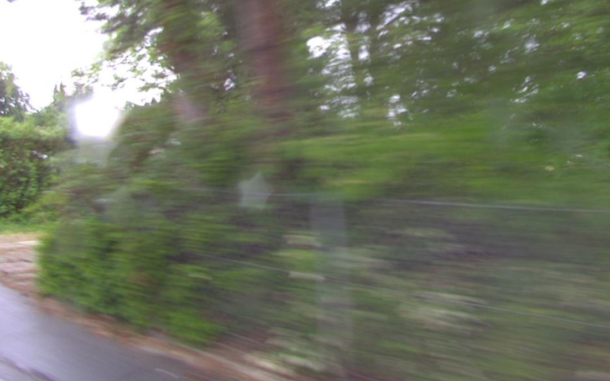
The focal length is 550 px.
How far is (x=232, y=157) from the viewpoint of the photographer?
4.38 m

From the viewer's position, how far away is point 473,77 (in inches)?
105

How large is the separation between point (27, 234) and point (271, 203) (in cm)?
1204

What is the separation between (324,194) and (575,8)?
6.21 ft

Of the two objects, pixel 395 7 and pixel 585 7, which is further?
pixel 585 7

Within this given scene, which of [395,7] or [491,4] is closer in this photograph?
[491,4]

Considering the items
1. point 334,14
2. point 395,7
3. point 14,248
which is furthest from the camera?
point 14,248

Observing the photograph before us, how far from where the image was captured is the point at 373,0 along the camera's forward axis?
2.29 metres

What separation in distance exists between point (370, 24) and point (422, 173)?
2.91 feet

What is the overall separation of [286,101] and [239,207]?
0.86 m

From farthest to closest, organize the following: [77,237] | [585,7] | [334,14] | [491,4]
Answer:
1. [77,237]
2. [585,7]
3. [334,14]
4. [491,4]

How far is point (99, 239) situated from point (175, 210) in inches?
322

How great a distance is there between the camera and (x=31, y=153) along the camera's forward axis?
50.5ft

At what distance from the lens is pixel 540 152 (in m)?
3.14

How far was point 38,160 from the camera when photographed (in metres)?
15.2

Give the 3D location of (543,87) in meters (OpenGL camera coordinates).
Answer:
(1.11, 0.47, -2.54)

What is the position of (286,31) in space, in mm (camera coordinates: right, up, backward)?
(-128, 1104, -3878)

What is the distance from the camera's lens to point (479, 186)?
3136 millimetres

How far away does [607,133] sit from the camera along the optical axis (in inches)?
98.3

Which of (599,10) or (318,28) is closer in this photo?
(599,10)

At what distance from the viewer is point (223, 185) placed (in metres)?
4.91

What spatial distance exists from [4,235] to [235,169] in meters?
11.5

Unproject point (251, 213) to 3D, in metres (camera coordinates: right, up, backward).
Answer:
(-0.47, -0.19, -4.90)
